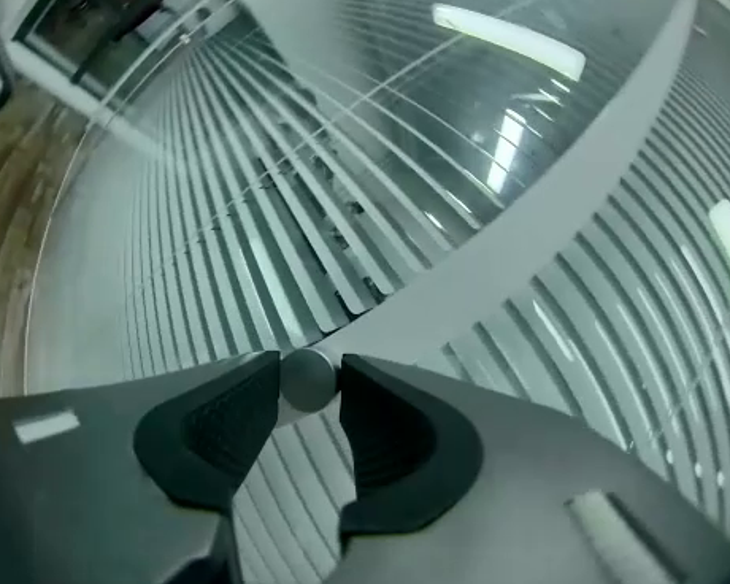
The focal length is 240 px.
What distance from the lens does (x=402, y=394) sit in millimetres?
74

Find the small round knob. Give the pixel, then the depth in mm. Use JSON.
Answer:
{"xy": [308, 383], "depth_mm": 112}

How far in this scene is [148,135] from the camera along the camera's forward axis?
31.1cm

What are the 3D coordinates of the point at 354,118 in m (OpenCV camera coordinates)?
(-0.004, -0.156, 0.183)

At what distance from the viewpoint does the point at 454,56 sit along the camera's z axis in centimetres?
16.6

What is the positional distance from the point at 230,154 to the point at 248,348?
218mm

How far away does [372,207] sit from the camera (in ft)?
0.55

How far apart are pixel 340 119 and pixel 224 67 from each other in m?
0.38

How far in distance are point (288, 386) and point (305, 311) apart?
0.06 m

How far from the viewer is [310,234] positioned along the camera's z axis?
175 mm

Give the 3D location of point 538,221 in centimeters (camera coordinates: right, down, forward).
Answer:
(9.6, -3.4, 11.7)

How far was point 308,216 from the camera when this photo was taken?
0.584ft

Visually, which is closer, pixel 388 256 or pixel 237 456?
pixel 237 456

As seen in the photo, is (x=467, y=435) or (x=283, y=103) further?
(x=283, y=103)

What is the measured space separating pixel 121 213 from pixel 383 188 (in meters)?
0.45

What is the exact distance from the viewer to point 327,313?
0.524ft

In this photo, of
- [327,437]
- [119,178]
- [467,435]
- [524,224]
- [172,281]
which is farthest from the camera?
[119,178]

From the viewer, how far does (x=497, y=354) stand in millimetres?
131
